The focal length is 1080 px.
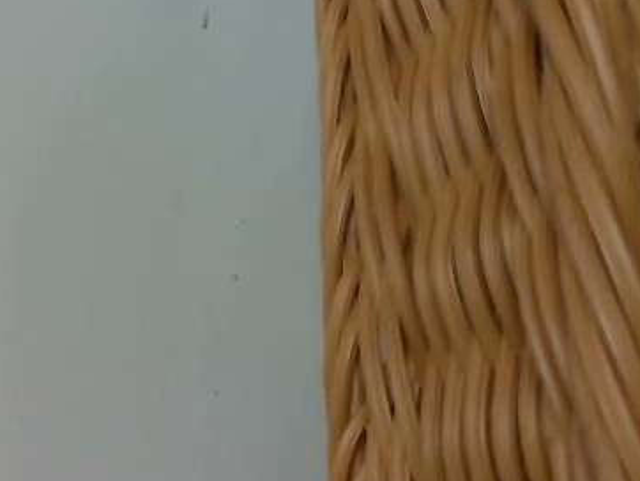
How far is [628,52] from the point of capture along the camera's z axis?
13.1 centimetres

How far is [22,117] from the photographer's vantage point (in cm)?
29.4

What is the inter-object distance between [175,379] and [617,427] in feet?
0.671

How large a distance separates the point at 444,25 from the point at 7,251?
163mm

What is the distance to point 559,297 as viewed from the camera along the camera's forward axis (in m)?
0.129

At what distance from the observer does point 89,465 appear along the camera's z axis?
0.933 feet

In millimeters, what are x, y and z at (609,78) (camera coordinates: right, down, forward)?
(33, -19, 129)

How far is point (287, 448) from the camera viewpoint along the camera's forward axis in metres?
0.328

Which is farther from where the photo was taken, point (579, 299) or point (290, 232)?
point (290, 232)

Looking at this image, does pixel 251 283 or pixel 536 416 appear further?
pixel 251 283

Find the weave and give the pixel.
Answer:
(487, 229)

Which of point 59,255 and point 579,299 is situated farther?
point 59,255

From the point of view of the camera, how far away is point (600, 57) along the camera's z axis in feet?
0.427

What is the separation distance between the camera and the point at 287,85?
1.187 feet

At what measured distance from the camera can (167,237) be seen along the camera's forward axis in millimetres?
317

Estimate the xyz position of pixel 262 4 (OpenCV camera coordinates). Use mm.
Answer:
(-19, -78, 363)

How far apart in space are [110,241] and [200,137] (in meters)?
0.049
